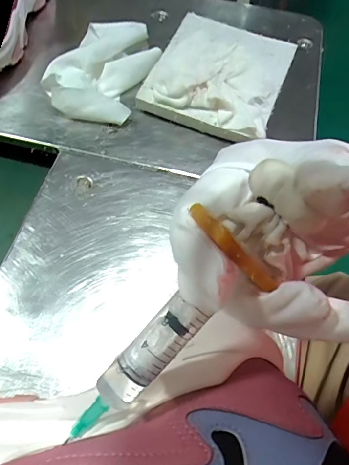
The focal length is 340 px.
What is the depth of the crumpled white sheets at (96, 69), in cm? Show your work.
Edges: (129, 21), (78, 119)
True span ≈ 11.7 cm
Span in the image = √((129 - 78)² + (119 - 21)²) = 110 px
Distance = focal length × true span / span in the image = 340 × 11.7 / 110 = 36.2 cm
